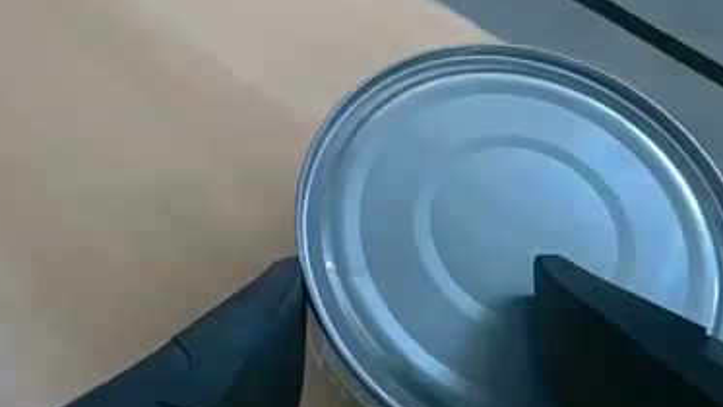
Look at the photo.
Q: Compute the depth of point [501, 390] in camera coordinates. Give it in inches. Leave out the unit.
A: 3.8
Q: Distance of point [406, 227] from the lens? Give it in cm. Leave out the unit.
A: 10.7
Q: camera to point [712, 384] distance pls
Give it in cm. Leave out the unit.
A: 6.3
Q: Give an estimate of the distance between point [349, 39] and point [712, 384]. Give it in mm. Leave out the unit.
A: 124
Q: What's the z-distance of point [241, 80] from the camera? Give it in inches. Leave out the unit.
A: 6.1
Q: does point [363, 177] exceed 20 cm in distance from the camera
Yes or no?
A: no
